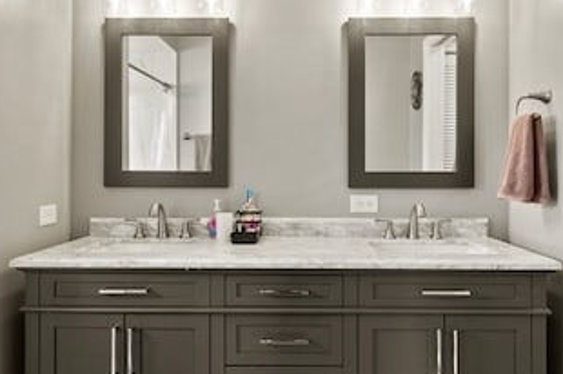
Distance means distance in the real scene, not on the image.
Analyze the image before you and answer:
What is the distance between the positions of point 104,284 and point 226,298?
0.43 metres

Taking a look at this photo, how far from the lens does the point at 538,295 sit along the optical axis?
219cm

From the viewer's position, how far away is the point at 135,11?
296 cm

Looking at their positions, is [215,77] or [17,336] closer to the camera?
[17,336]

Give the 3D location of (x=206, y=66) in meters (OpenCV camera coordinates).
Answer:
(-0.35, -0.57, 2.95)

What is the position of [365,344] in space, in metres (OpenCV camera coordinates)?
(0.30, 0.55, 2.21)

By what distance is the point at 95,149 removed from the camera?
118 inches

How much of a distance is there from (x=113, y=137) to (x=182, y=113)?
342 mm

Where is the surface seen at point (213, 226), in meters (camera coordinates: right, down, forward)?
(-0.31, 0.18, 2.88)

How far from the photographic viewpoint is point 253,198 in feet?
9.31

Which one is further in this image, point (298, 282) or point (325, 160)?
point (325, 160)

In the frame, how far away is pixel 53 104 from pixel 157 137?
48 centimetres

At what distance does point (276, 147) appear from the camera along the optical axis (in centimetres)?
296

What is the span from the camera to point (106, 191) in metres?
2.98

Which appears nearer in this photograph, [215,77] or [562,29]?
[562,29]

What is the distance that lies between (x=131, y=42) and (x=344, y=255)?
4.89 ft

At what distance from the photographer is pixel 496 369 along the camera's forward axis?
219cm

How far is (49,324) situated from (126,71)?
1273 millimetres

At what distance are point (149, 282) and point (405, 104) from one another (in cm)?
144

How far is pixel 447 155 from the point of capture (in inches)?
115

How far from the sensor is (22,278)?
97.3 inches
